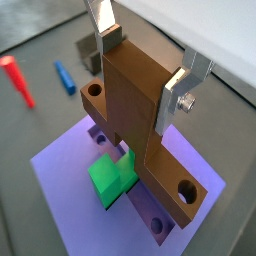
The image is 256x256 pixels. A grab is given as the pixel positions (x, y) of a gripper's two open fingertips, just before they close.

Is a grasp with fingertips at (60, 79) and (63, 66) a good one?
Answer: No

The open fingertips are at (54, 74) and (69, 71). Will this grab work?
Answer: Yes

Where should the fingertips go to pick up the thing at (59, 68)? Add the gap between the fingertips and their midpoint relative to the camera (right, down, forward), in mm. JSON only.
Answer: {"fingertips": [[57, 82], [71, 74]], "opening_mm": 41, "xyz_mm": [-161, -102, 417]}

